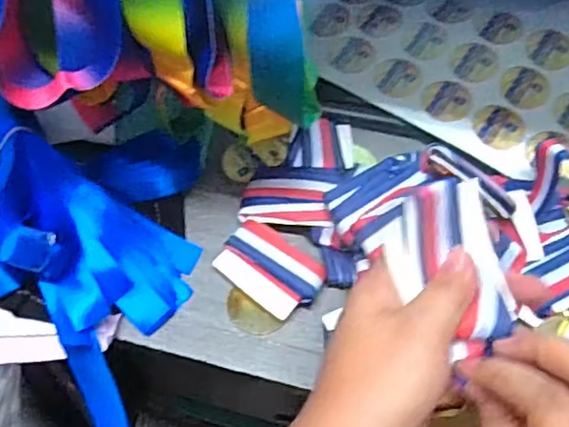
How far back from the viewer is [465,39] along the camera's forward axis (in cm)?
56.1

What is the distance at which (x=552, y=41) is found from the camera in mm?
559

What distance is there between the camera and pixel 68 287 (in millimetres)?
413

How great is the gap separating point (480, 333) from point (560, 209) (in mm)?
234

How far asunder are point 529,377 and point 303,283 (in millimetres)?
194

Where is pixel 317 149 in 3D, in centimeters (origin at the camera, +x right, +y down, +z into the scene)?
(2.6, -5.1, 50.4)

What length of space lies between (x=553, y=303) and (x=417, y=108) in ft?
0.638

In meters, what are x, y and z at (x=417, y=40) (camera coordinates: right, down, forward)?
(0.118, -0.153, 0.564)

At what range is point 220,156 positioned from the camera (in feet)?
1.716

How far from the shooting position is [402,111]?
53.5 cm

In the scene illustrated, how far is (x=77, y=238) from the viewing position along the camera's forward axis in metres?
0.422

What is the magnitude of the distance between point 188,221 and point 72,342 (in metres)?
0.132

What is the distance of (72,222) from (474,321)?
27.2 centimetres

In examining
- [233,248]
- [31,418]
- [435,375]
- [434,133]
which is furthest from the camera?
[31,418]

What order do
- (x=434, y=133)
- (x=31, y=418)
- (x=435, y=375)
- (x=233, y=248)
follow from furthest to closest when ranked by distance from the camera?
(x=31, y=418) → (x=434, y=133) → (x=233, y=248) → (x=435, y=375)

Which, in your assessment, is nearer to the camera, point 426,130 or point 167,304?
point 167,304

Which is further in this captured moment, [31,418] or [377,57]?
[31,418]

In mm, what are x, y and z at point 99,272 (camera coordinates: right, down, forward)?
(-127, 40, 420)

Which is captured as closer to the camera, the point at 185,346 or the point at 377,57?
the point at 185,346

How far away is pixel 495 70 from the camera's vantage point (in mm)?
547

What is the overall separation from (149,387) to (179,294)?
0.367m

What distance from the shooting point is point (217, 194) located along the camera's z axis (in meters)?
0.511

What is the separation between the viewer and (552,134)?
522mm
